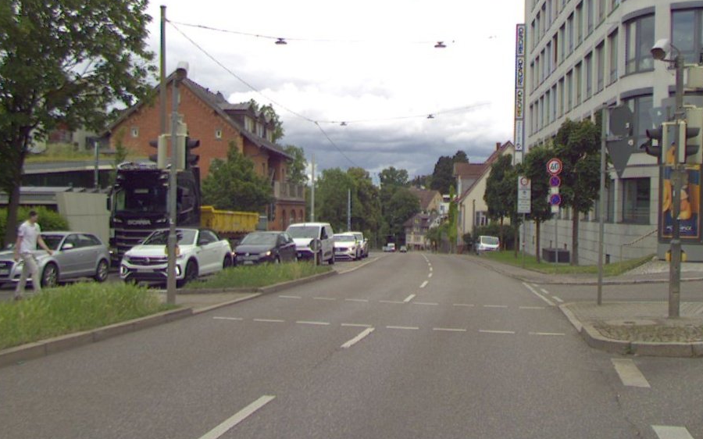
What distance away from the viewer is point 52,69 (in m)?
20.7

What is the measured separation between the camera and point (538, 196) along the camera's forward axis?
43.8 meters

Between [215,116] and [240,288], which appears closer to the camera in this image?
[240,288]

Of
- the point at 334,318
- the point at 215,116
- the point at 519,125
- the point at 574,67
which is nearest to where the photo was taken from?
the point at 334,318

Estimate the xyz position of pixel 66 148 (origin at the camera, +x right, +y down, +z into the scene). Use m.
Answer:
(-18.00, -4.28, 48.38)

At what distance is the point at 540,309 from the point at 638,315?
6.23 feet

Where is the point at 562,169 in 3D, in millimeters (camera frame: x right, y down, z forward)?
(9011, -2055, 33377)

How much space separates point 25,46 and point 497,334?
16.3 metres

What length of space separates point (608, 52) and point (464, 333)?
31.9 metres

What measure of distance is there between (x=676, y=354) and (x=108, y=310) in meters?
7.38

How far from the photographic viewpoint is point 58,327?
9.33 meters

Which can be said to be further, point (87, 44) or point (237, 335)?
point (87, 44)

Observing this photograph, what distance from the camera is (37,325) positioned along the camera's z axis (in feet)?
30.0

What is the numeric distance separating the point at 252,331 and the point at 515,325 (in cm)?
390

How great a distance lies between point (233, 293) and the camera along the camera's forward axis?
15972 millimetres

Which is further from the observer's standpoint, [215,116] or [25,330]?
[215,116]

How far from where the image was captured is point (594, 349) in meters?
9.26

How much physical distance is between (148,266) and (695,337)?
13.3m

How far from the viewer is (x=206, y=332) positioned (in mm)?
10294

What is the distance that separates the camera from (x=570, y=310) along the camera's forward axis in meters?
13.6

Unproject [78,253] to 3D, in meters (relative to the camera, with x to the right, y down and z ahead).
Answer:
(-7.31, 0.87, 20.55)

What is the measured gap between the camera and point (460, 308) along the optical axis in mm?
13982

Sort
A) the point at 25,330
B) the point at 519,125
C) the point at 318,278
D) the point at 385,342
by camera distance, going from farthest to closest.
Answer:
the point at 519,125 > the point at 318,278 > the point at 385,342 > the point at 25,330
